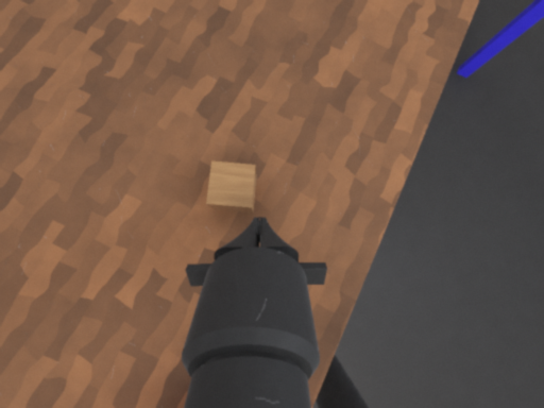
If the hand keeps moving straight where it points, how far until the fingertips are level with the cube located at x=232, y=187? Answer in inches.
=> 0.7
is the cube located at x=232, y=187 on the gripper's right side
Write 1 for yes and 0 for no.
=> 0
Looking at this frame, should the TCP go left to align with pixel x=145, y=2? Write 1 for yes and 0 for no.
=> 1
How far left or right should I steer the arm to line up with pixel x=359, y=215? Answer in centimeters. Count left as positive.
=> -10.4
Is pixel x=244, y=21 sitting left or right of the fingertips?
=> left
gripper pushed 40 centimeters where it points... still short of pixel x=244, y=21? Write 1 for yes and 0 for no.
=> 0
